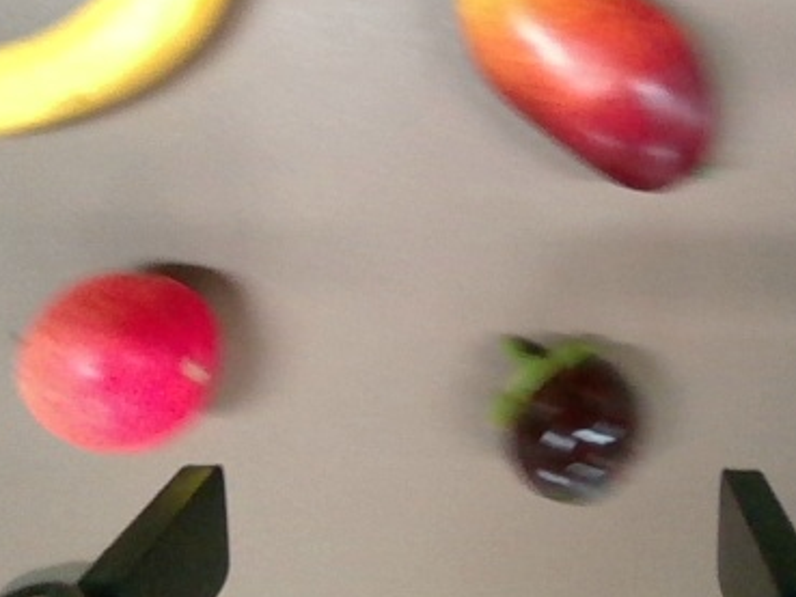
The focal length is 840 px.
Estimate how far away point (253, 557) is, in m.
0.421
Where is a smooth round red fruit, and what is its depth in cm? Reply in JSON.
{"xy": [115, 361], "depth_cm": 33.0}
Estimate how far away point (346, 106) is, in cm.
36.8
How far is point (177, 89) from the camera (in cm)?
37.4
